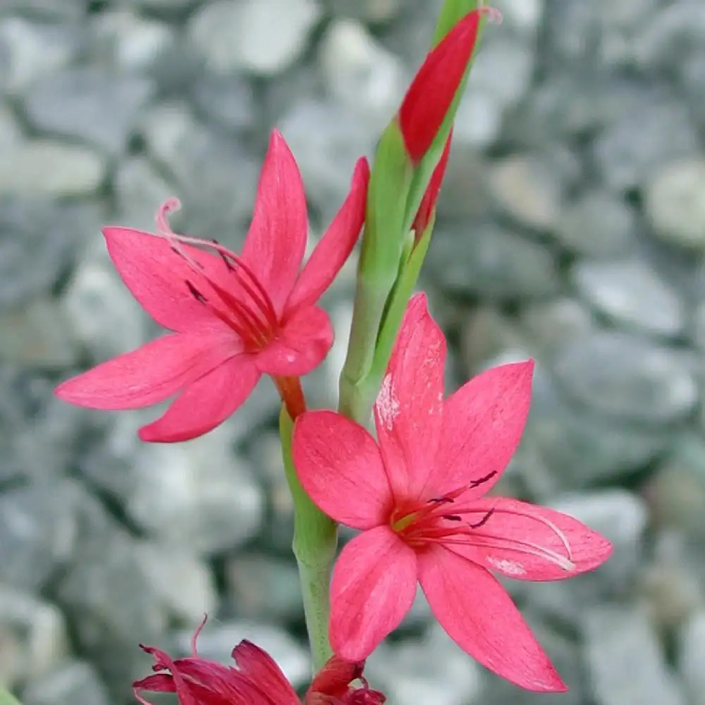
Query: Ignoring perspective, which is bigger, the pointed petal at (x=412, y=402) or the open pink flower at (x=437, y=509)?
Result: the open pink flower
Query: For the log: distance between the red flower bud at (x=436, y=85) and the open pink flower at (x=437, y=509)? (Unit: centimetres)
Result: about 5.6 cm
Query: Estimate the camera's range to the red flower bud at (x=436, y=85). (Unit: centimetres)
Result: about 16.9 cm
